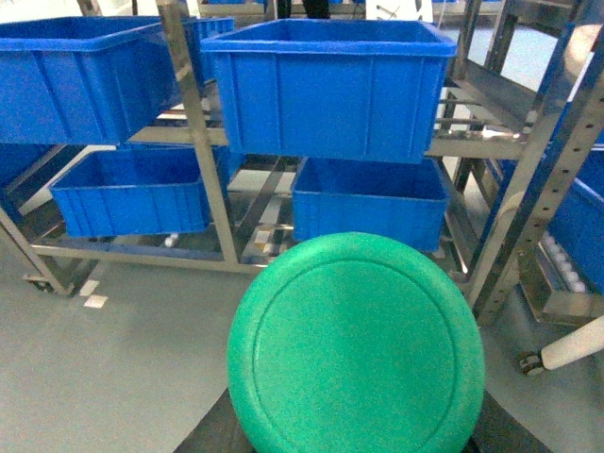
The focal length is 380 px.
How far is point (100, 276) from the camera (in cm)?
140.8
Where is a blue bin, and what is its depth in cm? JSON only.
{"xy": [313, 89], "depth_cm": 54.9}
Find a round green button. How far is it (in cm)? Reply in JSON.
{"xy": [355, 346], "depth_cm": 6.9}
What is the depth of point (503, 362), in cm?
110.4
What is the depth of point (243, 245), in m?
1.114
